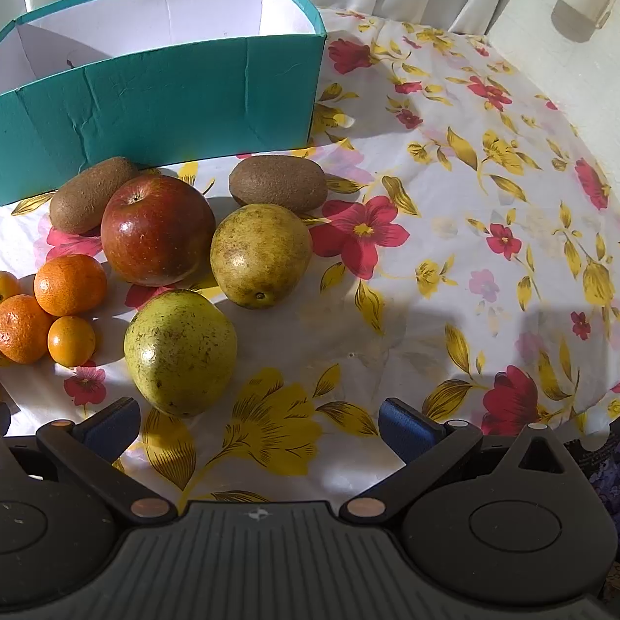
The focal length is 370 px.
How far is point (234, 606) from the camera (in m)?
0.04
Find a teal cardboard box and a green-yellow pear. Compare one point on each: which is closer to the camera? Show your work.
Teal cardboard box: at (155, 110), depth ~ 21.3 cm
Green-yellow pear: at (180, 350), depth ~ 16.2 cm
Compare the depths: 16.2 < 21.3
Closer: green-yellow pear
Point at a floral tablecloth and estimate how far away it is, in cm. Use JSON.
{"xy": [474, 277], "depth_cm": 24.4}
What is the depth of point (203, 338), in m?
0.17
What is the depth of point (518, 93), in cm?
36.5
